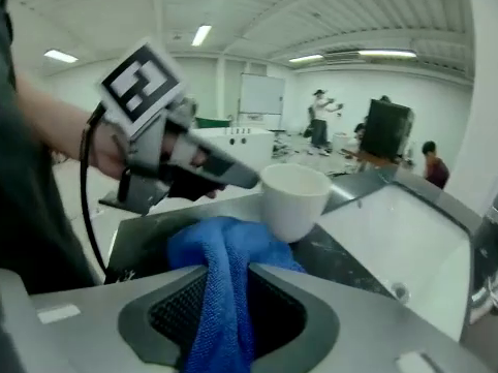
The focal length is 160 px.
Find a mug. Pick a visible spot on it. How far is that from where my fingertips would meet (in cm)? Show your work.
Where the fingertips would meet: at (223, 264), depth: about 10.7 cm
Mug: at (301, 189), depth: about 19.0 cm
Forward = object depth - fingertip depth = 19.0 - 10.7 = 8.3 cm
Right of the fingertips: about 9.3 cm
Down from the fingertips: about -5.5 cm
Straight-line distance = sqrt(forward^2 + right^2 + down^2) = sqrt(8.3^2 + 9.3^2 + (-5.5)^2) = 13.6 cm
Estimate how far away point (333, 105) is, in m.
3.833
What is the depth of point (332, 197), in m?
0.296
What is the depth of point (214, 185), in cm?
19.7
